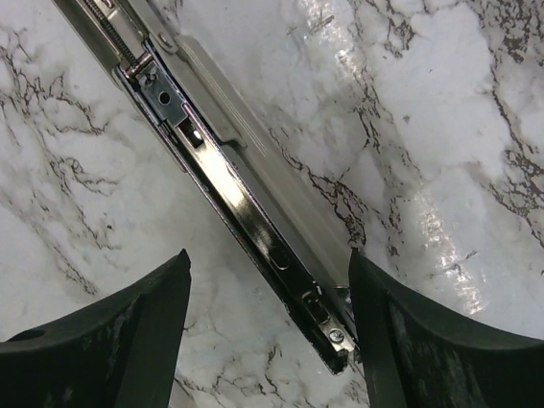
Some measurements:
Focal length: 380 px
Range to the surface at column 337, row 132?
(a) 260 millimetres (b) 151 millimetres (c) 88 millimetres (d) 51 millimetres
b
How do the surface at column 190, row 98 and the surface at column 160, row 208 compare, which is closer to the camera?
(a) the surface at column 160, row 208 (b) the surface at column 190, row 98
b
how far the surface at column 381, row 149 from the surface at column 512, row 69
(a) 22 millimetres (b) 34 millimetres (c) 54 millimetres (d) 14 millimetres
c
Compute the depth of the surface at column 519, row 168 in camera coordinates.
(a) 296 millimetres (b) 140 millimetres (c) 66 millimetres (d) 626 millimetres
b
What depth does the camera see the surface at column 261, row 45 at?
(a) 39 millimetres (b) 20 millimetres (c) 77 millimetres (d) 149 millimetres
d
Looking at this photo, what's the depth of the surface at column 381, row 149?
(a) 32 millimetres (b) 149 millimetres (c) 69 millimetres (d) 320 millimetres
b
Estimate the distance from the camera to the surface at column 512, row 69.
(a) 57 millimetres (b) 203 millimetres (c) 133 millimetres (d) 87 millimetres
c
